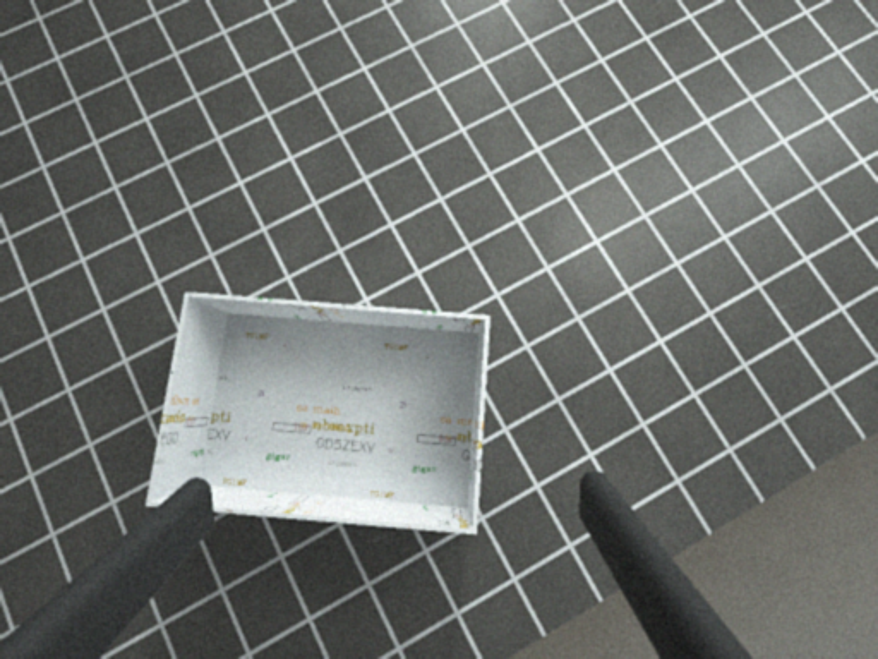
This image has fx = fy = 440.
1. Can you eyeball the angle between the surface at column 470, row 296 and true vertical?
90 degrees.
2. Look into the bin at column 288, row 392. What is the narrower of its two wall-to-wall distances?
5 inches.
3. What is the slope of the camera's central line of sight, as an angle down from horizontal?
80 degrees.
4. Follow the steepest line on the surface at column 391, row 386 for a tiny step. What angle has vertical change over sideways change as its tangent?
0 degrees.
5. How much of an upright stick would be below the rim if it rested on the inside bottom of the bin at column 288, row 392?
2 inches.
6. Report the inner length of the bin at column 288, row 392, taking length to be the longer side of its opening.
7 inches.
